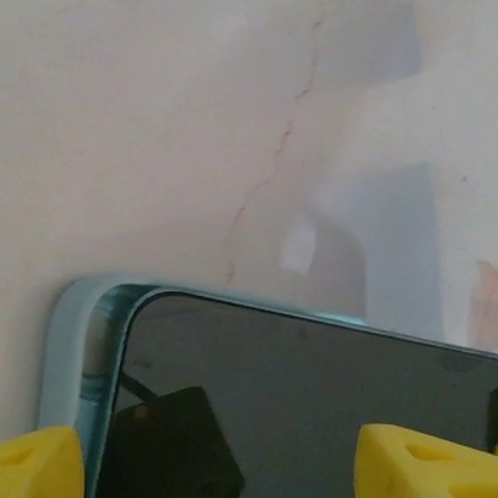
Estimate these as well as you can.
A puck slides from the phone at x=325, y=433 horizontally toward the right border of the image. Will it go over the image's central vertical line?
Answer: no
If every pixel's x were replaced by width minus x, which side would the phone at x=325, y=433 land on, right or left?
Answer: left
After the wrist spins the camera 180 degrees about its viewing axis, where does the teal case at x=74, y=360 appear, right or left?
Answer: right
